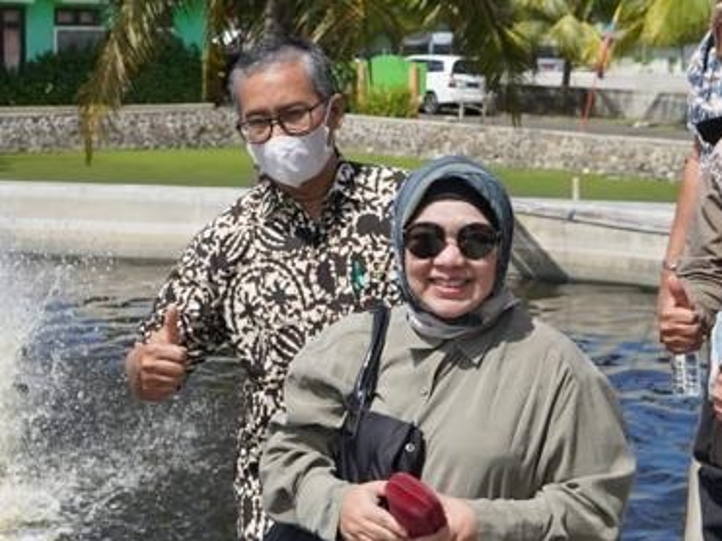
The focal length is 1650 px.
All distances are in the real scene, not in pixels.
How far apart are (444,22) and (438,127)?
12.9 meters

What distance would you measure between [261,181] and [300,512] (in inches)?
36.1

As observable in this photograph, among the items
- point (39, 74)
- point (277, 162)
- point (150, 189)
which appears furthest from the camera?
point (39, 74)

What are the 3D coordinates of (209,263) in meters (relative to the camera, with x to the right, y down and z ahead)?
(-0.31, -0.02, 3.45)

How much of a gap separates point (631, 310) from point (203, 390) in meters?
5.00

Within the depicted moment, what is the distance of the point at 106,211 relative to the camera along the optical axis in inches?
713

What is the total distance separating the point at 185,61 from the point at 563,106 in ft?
29.0

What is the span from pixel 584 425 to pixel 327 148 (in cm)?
88

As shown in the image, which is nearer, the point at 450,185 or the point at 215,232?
the point at 450,185

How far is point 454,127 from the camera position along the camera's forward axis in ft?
98.7

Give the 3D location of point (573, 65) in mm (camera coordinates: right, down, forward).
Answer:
(5089, -4928, 39303)

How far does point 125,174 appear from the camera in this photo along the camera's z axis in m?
25.8

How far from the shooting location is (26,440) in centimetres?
1016

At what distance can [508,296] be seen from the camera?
2771 millimetres

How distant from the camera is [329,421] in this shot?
284 cm

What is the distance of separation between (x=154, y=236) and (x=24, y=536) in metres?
9.71

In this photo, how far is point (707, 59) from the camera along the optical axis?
12.9 ft

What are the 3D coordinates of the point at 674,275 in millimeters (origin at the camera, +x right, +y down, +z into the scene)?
(746, 12, 3905)

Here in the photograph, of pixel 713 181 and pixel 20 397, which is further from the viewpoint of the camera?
pixel 20 397

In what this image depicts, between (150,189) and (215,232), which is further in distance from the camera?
(150,189)

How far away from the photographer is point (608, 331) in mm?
14107

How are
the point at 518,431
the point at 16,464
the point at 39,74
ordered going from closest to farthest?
1. the point at 518,431
2. the point at 16,464
3. the point at 39,74

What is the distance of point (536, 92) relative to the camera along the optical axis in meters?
38.0
